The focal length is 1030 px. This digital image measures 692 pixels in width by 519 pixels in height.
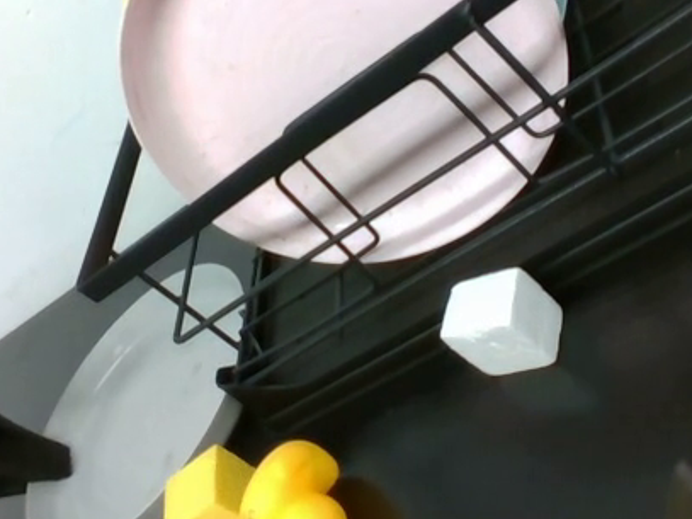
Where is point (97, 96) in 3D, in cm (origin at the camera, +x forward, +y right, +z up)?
(74.5, -18.0, 11.8)

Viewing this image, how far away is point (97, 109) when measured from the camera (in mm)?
752

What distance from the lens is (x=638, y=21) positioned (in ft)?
1.618

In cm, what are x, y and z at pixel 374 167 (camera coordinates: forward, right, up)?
(47.2, 1.3, 4.2)

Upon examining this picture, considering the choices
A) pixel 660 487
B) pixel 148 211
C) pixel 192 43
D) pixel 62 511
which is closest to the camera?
pixel 660 487

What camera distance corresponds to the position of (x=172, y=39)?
442 mm

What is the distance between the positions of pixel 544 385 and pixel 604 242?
65 mm

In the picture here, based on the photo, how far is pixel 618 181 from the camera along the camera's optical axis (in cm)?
43.6

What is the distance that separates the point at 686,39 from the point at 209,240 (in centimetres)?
33.8

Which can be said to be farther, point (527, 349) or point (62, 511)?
point (62, 511)

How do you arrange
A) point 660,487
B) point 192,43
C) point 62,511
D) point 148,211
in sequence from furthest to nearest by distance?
point 148,211, point 62,511, point 192,43, point 660,487

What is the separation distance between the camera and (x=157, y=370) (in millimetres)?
630

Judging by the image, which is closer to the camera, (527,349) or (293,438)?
(527,349)

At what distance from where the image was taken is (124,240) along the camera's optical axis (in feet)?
2.614

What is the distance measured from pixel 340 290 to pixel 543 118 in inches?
5.11

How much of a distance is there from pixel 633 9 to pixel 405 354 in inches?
7.83

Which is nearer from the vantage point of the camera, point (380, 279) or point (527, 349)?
point (527, 349)

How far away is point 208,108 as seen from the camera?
463 millimetres

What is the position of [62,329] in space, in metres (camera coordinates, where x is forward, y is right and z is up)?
(0.767, -0.212, -0.052)

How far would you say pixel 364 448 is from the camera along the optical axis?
0.464m

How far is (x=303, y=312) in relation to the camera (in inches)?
20.85

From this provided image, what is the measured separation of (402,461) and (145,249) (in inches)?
5.60

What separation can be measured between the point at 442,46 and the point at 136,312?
374 mm
